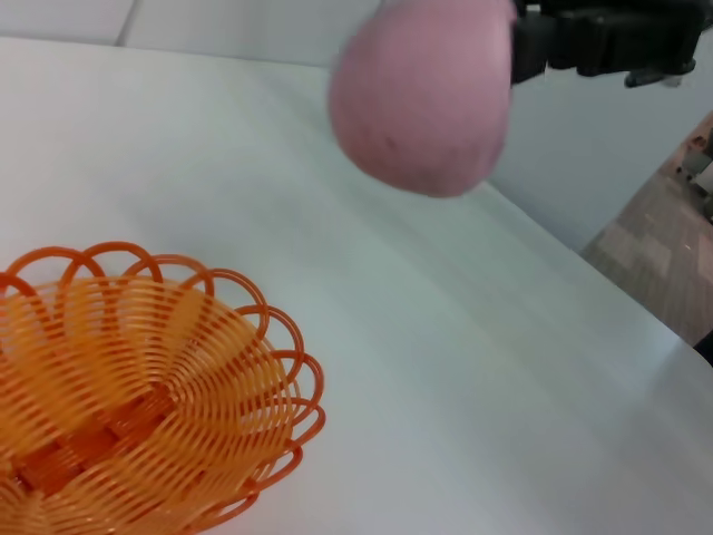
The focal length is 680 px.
Guess how far the surface at (513,369) is from the lens.

18.4 inches

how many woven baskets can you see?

There is one woven basket.

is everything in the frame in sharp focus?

No, the top is blurry

depth from camera for the wooden floor @ (668,256)

104.7 inches

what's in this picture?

An orange woven basket with a looped rim sits on a white surface, with a blurry pink rounded object near a dark gripper above it.

Roughly how far is the wooden floor @ (668,256) from the surface at (362,327) in the actual scene?

101.2 inches

